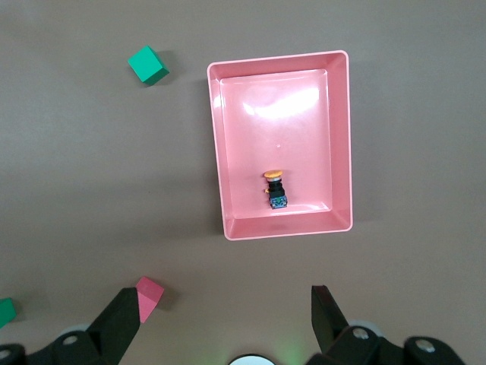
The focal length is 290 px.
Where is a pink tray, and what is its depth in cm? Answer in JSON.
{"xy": [340, 137], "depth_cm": 56.0}
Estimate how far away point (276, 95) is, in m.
0.599
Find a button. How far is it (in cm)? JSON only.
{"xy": [276, 188], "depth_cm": 60.9}
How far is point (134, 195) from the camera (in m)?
0.648
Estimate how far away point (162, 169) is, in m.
0.636
